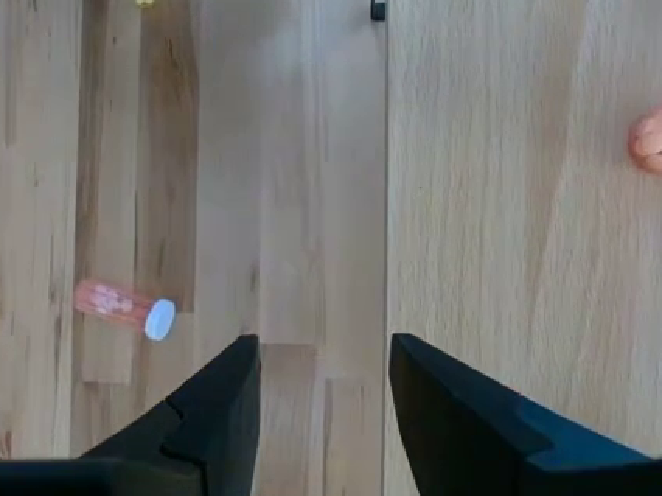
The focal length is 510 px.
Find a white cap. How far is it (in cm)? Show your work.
Pixel: (159, 322)
Opposite edges: (153, 340), (166, 300)
Size in the image = √((166 - 153)² + (340 - 300)²) = 42 px
Real size ≈ 2.7 cm
Distance = focal length · real size / size in the image = 510 · 2.7 / 42 = 32.8 cm
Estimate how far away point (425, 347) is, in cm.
9.8
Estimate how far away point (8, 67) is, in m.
0.361
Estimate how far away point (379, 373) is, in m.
0.323
